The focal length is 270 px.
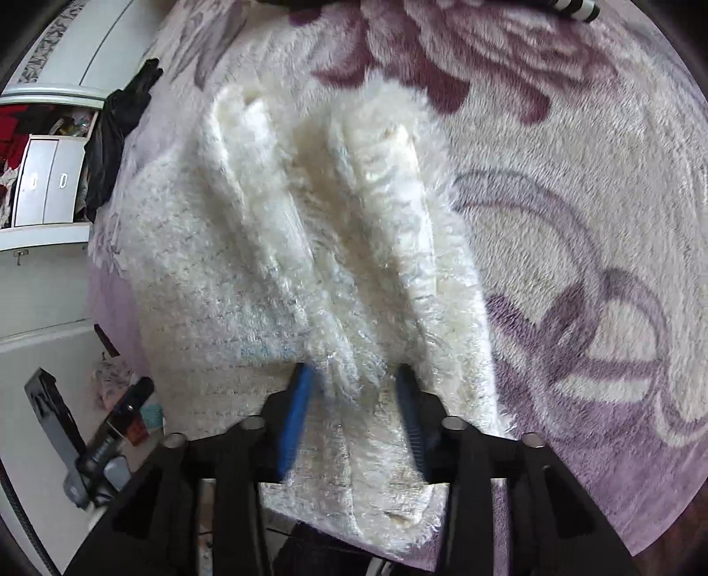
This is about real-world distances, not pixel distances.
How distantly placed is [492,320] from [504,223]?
4.1 centimetres

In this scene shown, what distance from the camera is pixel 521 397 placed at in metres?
0.103

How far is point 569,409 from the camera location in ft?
0.301

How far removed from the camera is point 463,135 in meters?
0.094

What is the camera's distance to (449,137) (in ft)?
0.315

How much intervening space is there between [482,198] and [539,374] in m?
0.082

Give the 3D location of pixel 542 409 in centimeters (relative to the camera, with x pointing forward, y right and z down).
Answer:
(9.9, 9.4, 5.2)

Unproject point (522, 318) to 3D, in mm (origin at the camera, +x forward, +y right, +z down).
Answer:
(99, 75, 7)

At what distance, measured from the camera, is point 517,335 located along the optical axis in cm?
10.1

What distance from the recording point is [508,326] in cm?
10.3

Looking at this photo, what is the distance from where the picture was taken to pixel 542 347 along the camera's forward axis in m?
0.097

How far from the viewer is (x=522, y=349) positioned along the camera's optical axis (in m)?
0.101

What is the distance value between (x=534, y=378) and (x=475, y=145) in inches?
4.20
